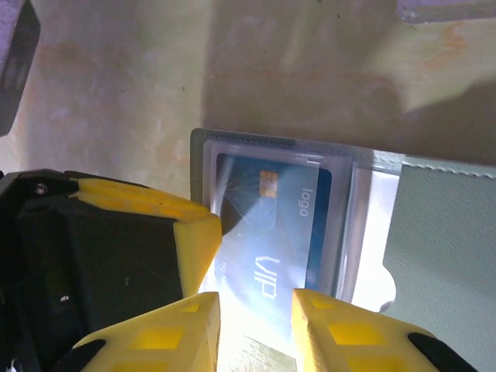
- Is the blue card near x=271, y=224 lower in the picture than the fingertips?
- No.
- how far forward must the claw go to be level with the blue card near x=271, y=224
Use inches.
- 1.8in or so.
